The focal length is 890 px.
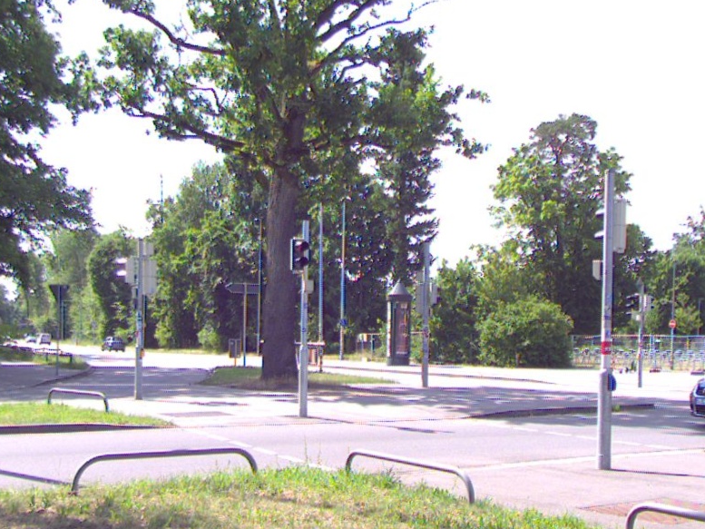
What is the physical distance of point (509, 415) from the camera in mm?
16718

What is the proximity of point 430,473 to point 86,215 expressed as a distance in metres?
26.8

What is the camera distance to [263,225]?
2484 centimetres

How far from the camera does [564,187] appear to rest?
81373 mm

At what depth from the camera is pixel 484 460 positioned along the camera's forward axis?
1078 cm

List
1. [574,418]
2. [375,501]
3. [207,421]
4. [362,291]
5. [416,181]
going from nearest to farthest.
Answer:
[375,501], [207,421], [574,418], [416,181], [362,291]

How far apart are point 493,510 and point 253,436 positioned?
19.0 ft

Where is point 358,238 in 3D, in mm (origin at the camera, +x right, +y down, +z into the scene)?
(448, -2041, 74911)

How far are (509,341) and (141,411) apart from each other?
1713 inches

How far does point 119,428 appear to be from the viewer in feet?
41.3

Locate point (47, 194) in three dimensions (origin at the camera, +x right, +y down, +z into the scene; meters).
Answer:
(-11.04, -2.41, 31.90)

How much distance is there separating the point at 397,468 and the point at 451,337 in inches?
1972

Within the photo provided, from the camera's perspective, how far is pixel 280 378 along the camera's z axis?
2368 centimetres

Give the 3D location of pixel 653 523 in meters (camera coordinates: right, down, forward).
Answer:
(2.36, 1.96, 7.08)

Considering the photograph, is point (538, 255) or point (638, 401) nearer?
point (638, 401)

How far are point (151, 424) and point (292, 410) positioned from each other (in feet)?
10.8

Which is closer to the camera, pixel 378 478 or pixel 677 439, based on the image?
pixel 378 478

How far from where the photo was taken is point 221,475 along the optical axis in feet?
27.2

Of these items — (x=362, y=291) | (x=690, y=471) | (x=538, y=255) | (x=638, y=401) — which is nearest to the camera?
(x=690, y=471)

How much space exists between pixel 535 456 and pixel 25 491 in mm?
6583

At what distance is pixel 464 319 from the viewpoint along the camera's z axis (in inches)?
2344

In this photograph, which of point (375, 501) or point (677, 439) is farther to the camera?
point (677, 439)

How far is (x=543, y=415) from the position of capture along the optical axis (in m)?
17.2
